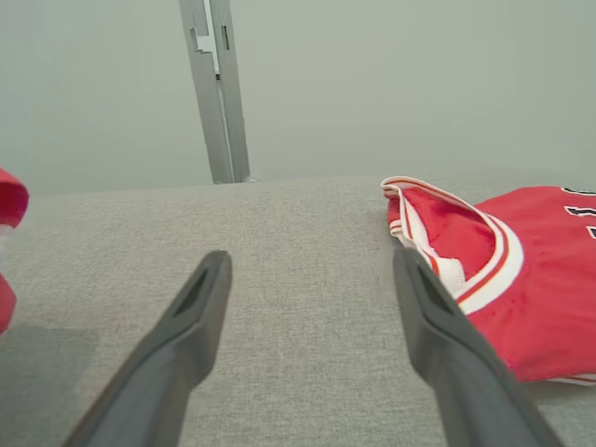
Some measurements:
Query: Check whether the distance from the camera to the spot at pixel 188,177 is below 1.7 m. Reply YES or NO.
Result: YES.
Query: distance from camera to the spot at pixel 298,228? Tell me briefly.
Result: 0.345 m.
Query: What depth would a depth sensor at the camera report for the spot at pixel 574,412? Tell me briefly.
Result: Depth: 0.205 m.
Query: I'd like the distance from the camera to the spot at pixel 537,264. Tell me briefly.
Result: Roughly 0.252 m from the viewpoint.
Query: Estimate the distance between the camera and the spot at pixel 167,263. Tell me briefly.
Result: 0.311 m.
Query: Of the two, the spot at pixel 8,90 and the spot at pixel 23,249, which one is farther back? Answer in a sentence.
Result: My answer is the spot at pixel 8,90.
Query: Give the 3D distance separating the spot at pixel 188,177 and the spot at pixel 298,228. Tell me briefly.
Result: Roughly 0.425 m in a straight line.
